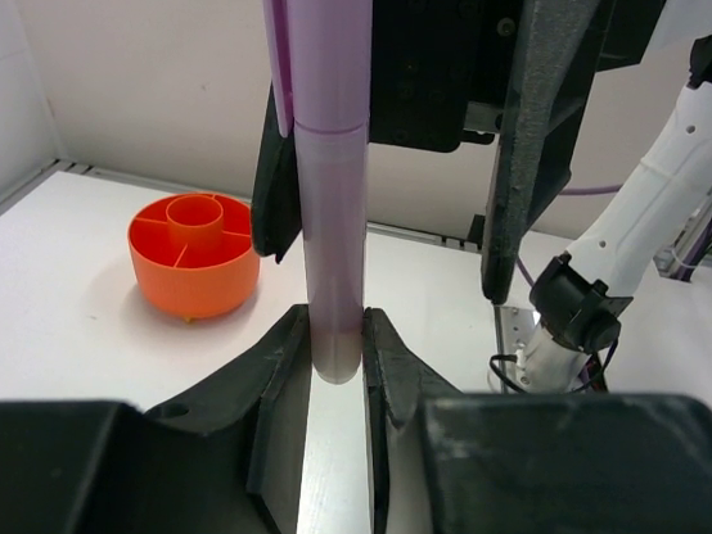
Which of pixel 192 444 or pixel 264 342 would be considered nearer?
pixel 192 444

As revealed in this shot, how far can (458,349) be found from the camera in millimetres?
619

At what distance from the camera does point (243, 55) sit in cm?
72.3

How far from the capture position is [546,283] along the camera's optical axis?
1.689ft

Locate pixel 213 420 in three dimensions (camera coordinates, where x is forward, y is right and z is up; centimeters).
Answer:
(6.8, -1.9, -2.1)

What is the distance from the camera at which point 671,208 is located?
1.427 ft

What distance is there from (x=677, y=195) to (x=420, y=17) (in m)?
0.385

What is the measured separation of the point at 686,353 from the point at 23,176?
3.326 feet

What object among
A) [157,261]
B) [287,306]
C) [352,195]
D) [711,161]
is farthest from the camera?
[287,306]

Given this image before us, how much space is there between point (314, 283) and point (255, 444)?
0.064 metres

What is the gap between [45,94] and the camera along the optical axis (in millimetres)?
804

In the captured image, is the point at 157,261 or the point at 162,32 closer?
the point at 157,261

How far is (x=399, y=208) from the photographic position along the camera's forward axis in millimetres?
855

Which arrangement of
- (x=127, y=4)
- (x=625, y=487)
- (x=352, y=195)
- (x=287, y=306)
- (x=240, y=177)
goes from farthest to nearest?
(x=240, y=177)
(x=127, y=4)
(x=287, y=306)
(x=352, y=195)
(x=625, y=487)

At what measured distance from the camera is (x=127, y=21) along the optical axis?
0.713 metres

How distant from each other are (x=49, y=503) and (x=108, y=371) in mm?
559

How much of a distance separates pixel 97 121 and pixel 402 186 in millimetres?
519

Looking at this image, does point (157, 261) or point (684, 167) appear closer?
point (684, 167)

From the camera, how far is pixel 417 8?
0.142m

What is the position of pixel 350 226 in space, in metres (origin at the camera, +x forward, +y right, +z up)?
(0.114, -0.001, 0.009)

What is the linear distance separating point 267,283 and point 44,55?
0.514 metres

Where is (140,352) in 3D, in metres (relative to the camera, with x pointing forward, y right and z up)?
(0.549, -0.236, -0.094)

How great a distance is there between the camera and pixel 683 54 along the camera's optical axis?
644 mm
